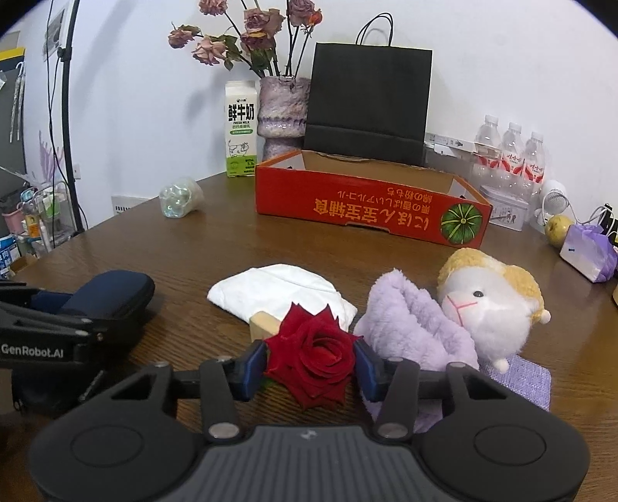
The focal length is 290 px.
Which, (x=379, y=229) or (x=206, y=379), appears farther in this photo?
(x=379, y=229)

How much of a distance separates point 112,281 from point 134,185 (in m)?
1.055

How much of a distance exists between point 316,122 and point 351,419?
58.0 cm

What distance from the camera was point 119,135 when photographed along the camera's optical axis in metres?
0.883

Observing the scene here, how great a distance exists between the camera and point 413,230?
14.25 inches

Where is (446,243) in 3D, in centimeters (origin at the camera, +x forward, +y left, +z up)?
(35.9, -18.5, 4.7)

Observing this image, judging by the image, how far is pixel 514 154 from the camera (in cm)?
47.4

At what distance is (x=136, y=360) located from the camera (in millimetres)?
167

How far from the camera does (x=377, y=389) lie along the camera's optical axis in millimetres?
91

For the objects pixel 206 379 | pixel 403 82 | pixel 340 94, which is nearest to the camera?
pixel 206 379

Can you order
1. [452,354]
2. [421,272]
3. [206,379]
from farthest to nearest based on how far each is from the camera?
1. [421,272]
2. [452,354]
3. [206,379]

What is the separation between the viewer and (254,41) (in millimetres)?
422

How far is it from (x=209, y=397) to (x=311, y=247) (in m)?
0.266

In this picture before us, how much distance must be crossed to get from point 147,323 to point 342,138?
0.521 meters

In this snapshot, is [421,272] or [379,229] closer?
[421,272]

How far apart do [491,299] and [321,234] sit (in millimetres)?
242

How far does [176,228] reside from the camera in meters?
0.356

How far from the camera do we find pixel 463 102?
1.650 ft

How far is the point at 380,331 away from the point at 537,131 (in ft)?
2.336

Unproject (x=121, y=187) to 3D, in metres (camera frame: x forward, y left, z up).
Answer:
(1.011, 0.825, 0.399)

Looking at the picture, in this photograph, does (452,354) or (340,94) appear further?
(340,94)

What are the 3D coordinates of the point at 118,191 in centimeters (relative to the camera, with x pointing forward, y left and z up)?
(103.0, 85.7, 38.7)

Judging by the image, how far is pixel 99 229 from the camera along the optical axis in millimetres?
355
